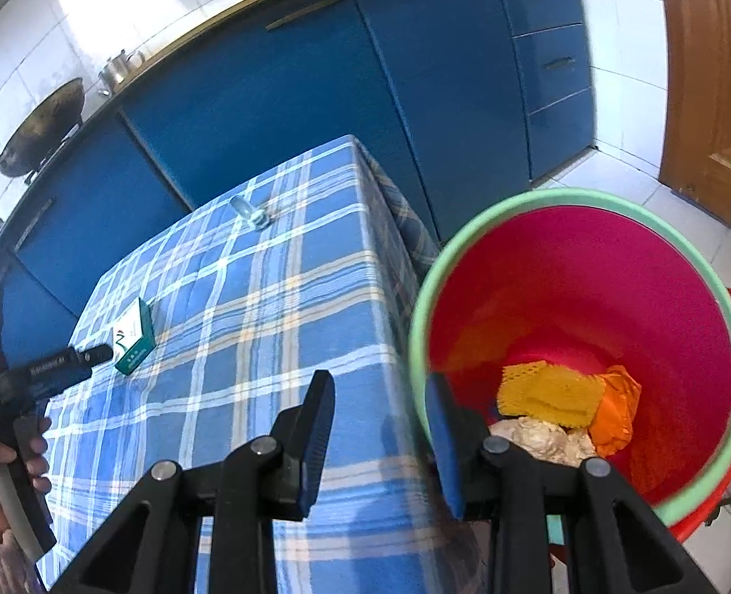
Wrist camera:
**Question:** Is the separation between pixel [376, 251] and the camera under 22 inches?
**Answer:** Yes.

**Question:** Is the gap between the camera and pixel [591, 299] smaller than 20 inches?
**Answer:** Yes.

**Question:** depth from camera for pixel [254, 307]
**Answer:** About 10.4 inches.

**Question:** Distance of pixel [225, 231] from camera < 9 inches?
**Answer:** No.

**Question:** Estimate the distance that separates pixel [339, 513] and pixel [254, 307].
**Answer:** About 6.8 inches.

**Question:** what depth is pixel [182, 202] at
**Answer:** About 22.4 inches.

